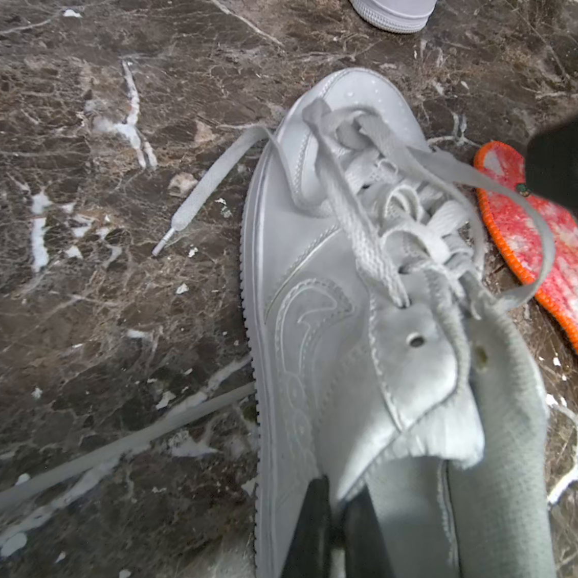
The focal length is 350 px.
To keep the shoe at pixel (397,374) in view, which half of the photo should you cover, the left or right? Left.
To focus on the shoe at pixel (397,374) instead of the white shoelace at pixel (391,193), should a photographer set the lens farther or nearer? Nearer.
